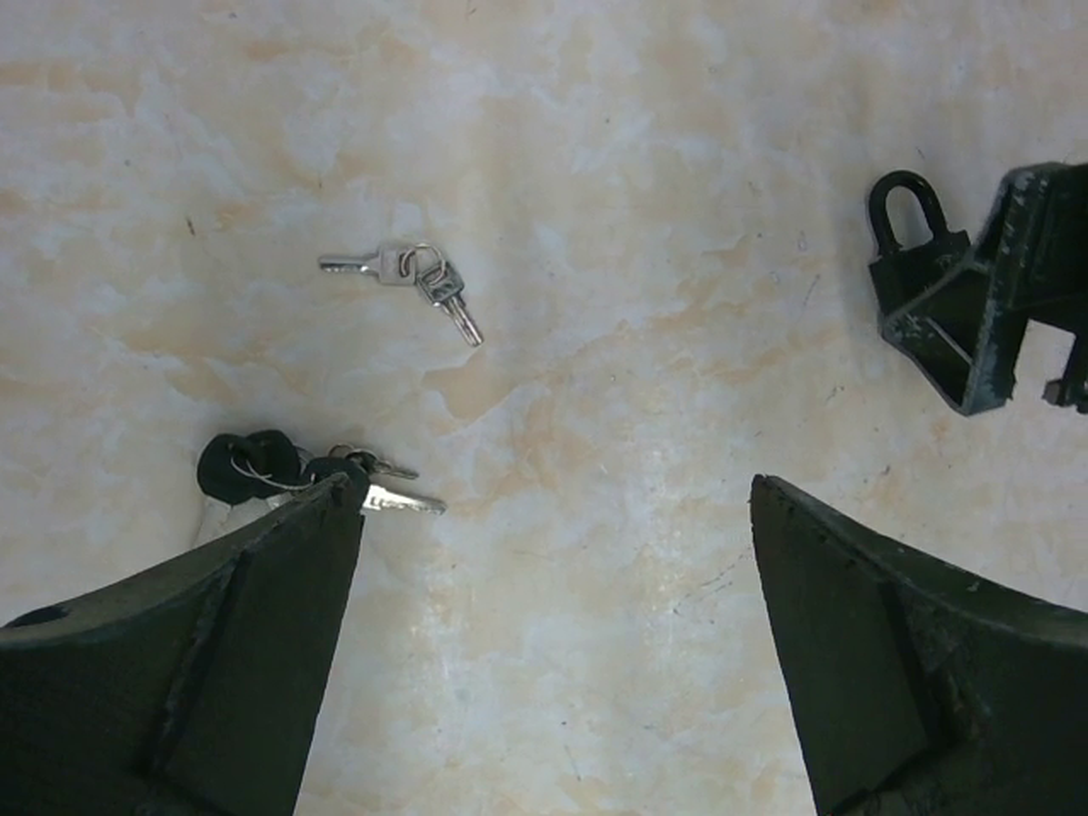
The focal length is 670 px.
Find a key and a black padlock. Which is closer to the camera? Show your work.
Key: at (391, 264), depth ≈ 29.2 cm
Black padlock: at (905, 272), depth ≈ 33.3 cm
Depths: 29.2 < 33.3
Closer to the camera: key
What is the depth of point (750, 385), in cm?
33.8
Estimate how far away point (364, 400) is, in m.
0.29
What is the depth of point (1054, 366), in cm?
38.4
